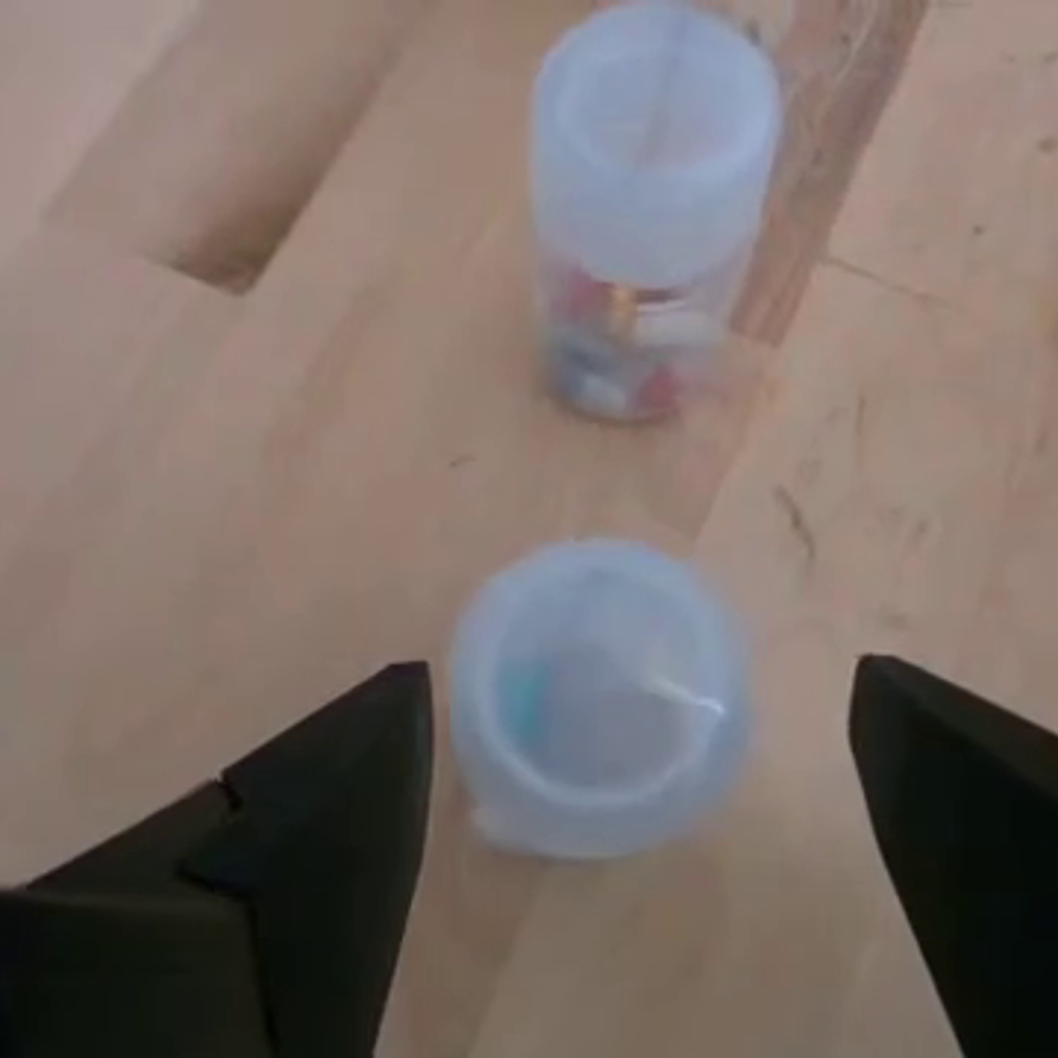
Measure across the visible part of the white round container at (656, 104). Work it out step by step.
Real size ≈ 3.0 cm
Opposite edges: (533, 211), (759, 211)
Size in pixels = 759 - 533 = 226 px
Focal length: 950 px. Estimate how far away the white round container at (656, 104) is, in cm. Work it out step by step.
Depth = focal length · real size / size in pixels = 950 · 3.0 / 226 = 12.6 cm
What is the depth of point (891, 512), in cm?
16.1
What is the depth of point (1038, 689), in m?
0.15
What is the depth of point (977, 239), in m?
0.18
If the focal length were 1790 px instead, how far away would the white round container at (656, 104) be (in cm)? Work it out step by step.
Depth = focal length · real size / size in pixels = 1790 · 3.0 / 226 = 23.8 cm
